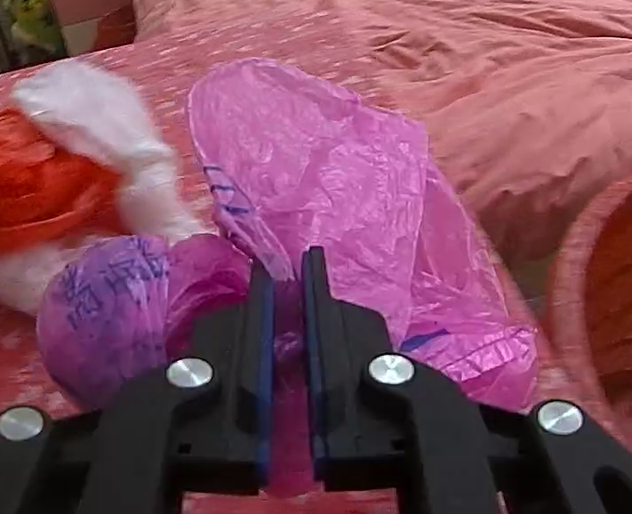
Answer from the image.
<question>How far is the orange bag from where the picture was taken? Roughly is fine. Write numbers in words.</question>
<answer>Two hundred thirty-five millimetres</answer>
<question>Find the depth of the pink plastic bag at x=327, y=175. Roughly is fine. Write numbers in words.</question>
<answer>One hundred forty-five millimetres</answer>
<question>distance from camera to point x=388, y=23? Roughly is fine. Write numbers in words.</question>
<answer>One thousand seventy millimetres</answer>
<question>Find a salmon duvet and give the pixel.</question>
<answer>x=469, y=24</answer>
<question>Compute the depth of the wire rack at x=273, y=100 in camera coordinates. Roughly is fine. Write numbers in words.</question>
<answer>Not visible</answer>
